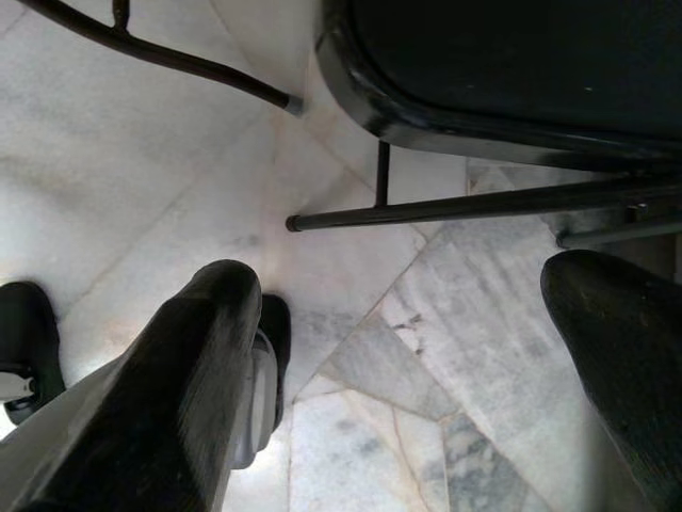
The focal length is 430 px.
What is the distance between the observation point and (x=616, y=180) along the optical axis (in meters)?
0.300

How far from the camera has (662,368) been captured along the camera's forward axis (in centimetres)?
6.6

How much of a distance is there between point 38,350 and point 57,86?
35.7 cm

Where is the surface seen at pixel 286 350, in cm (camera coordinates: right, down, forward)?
(-7.7, 13.9, 60.5)

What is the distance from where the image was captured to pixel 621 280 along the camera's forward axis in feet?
0.261

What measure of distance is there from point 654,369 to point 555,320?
30 millimetres

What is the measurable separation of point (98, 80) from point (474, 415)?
73.6cm

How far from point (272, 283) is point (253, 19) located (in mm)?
382

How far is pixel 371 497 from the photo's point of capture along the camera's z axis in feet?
2.114

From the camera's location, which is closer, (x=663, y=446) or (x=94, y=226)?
(x=663, y=446)

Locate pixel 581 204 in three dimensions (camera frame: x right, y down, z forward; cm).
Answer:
(18.0, -3.5, 32.2)

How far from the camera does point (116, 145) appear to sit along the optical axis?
60.0 centimetres

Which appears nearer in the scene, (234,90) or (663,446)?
(663,446)

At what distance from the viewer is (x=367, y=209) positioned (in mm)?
488

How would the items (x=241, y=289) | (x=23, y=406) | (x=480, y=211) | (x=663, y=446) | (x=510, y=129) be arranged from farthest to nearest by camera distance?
(x=23, y=406) → (x=480, y=211) → (x=510, y=129) → (x=241, y=289) → (x=663, y=446)

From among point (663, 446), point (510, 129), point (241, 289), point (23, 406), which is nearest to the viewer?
point (663, 446)

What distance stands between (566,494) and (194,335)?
816 millimetres

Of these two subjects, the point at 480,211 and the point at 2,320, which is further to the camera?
the point at 2,320

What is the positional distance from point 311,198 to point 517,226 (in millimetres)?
326

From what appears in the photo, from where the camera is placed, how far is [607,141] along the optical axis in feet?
0.742

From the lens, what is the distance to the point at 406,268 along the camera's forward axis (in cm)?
65.3

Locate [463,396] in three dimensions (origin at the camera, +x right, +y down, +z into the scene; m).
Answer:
(0.188, 0.224, 0.663)

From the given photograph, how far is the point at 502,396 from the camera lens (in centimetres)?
67.1
